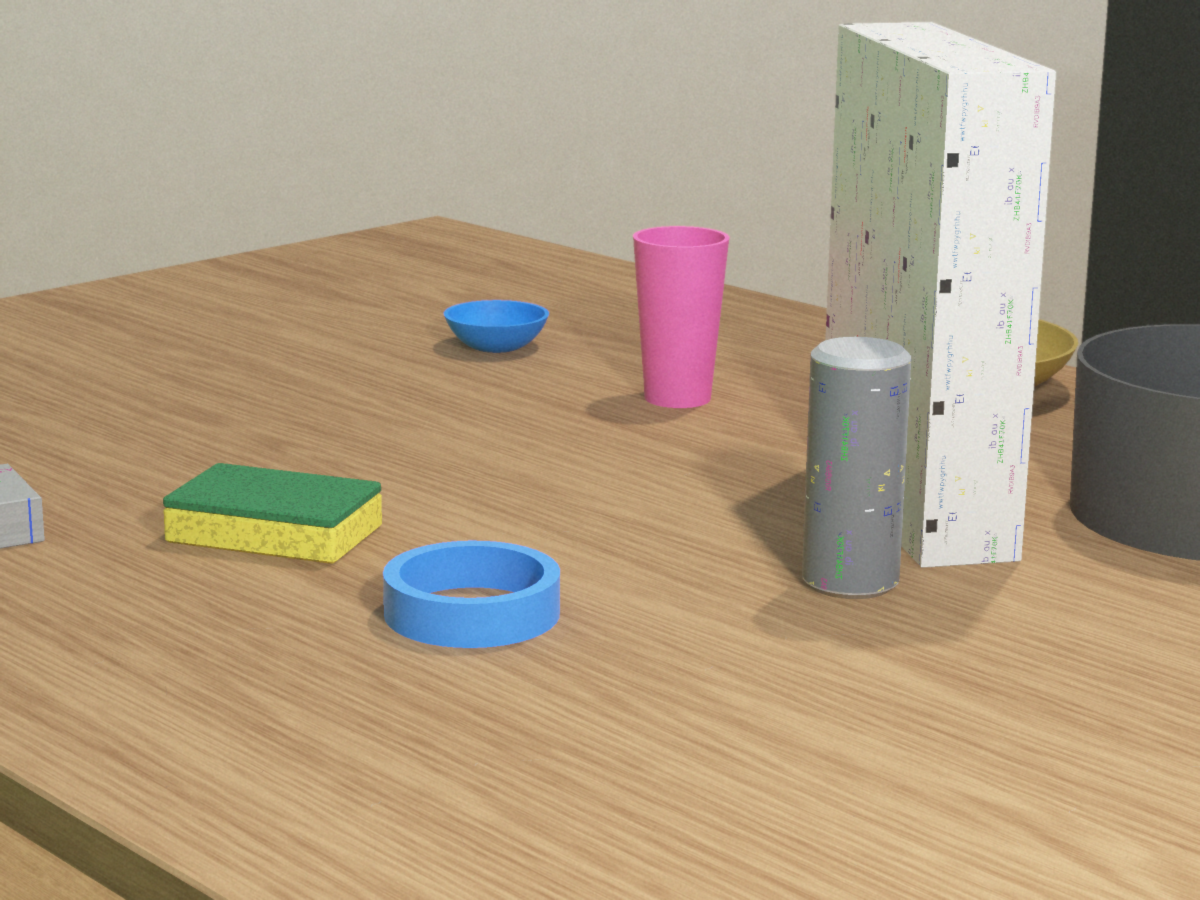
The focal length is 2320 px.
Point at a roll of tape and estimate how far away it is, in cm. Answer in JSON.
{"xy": [471, 614], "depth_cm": 117.2}
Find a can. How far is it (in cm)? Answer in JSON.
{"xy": [855, 466], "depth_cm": 122.0}
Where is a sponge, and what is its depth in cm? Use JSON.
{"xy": [273, 512], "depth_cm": 129.0}
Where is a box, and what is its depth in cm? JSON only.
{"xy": [945, 264], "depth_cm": 124.0}
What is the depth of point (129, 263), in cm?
417.7
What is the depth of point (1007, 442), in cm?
127.9
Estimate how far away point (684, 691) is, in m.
1.13
